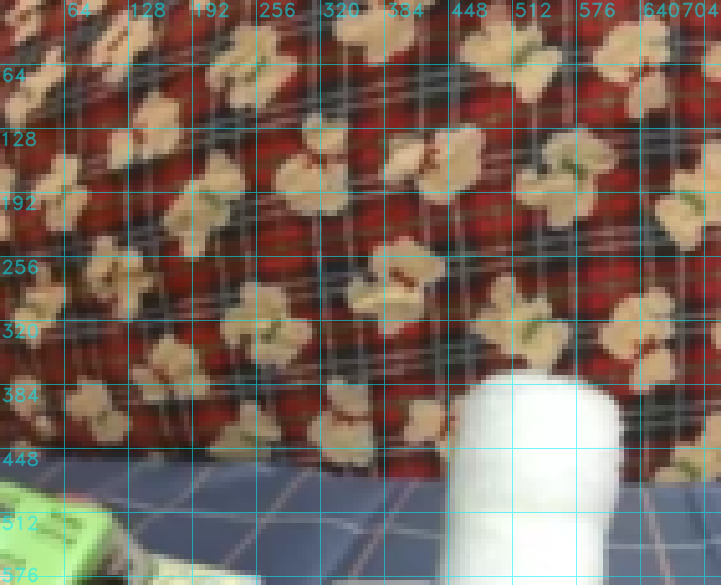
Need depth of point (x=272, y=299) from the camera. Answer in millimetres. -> 514
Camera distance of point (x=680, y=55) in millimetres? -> 421
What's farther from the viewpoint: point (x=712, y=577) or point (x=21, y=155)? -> point (x=21, y=155)
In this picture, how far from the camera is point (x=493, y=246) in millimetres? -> 470
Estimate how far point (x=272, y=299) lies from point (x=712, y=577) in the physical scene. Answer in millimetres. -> 375
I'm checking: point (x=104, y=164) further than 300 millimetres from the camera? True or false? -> True.
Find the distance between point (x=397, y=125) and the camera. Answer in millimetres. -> 476
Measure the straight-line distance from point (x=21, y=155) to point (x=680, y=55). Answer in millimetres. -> 579
